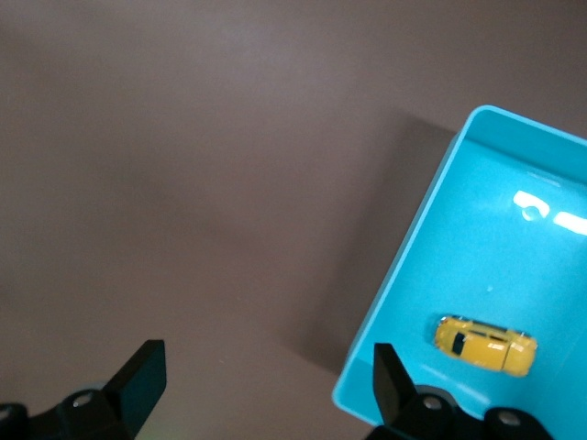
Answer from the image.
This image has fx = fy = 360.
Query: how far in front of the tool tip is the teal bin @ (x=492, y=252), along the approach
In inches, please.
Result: 9.5 inches
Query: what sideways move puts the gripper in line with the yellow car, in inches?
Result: 8.7 inches to the right
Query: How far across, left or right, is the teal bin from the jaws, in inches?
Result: 9.4 inches to the right
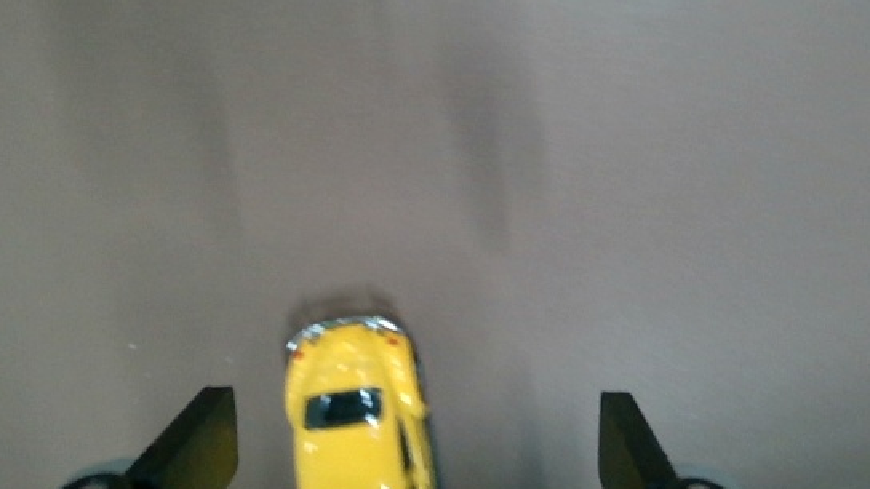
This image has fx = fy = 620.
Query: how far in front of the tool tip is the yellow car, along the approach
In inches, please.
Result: 1.4 inches
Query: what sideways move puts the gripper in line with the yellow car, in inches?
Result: 1.0 inches to the left
